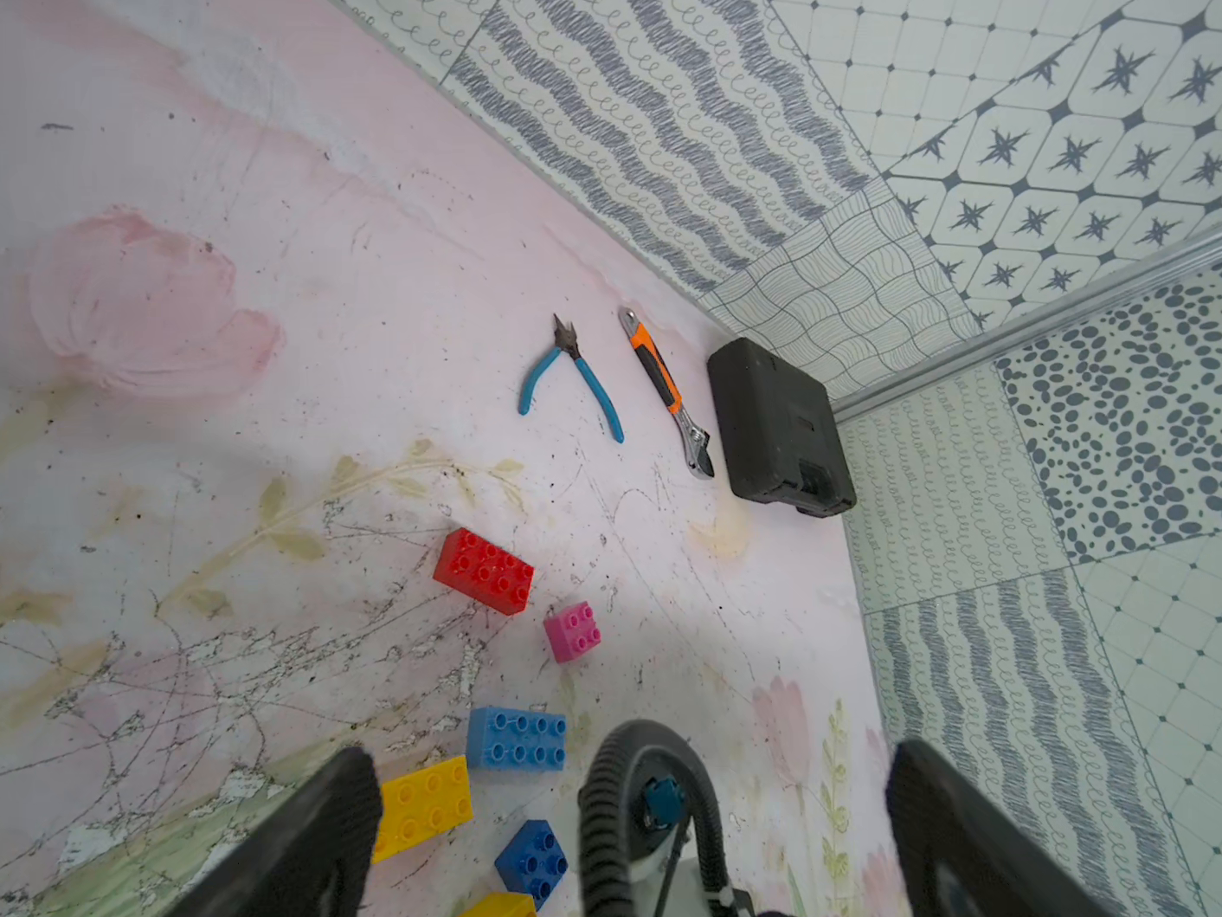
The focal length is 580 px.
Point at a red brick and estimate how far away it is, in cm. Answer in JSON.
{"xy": [484, 572], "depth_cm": 38.9}
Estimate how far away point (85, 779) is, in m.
0.24
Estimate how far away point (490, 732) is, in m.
0.36
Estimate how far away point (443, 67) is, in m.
0.57
